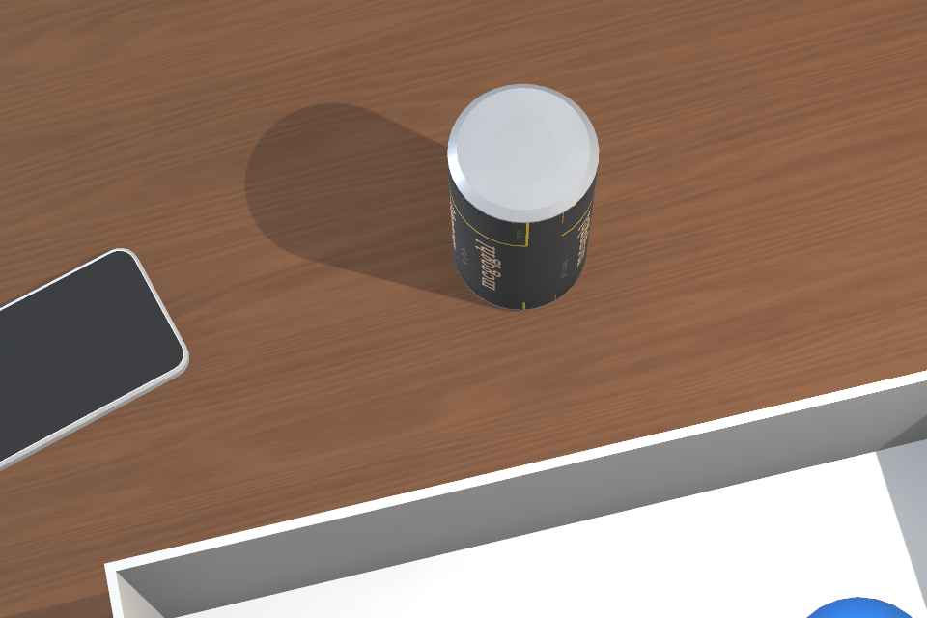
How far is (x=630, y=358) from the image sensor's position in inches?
34.17

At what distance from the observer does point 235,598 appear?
2.682ft

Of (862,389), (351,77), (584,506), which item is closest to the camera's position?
(862,389)

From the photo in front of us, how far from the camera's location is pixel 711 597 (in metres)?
0.826

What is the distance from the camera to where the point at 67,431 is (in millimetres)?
854

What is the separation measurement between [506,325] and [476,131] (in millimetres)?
132

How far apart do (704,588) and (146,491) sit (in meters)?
0.267

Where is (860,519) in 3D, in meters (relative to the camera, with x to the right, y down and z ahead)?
(0.186, 0.099, 0.837)

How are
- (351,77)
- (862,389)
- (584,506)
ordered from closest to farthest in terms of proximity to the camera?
1. (862,389)
2. (584,506)
3. (351,77)

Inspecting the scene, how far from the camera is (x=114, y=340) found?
86.7 centimetres

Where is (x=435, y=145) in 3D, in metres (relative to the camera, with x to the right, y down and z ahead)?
(-0.014, -0.083, 0.907)

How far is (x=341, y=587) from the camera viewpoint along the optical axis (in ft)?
2.724

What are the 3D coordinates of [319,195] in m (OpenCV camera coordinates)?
(-0.073, -0.057, 0.899)

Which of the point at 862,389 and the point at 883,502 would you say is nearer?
the point at 862,389

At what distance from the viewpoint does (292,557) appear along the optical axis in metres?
0.768

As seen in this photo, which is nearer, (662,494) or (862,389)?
(862,389)

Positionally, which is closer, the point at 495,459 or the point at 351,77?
the point at 495,459

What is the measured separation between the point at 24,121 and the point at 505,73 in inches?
9.78

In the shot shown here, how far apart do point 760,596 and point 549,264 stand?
0.182m

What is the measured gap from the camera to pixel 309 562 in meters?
0.784

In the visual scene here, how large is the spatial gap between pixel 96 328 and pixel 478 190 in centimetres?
22.0

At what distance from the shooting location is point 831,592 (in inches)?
32.50

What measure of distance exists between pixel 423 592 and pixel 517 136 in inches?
8.57
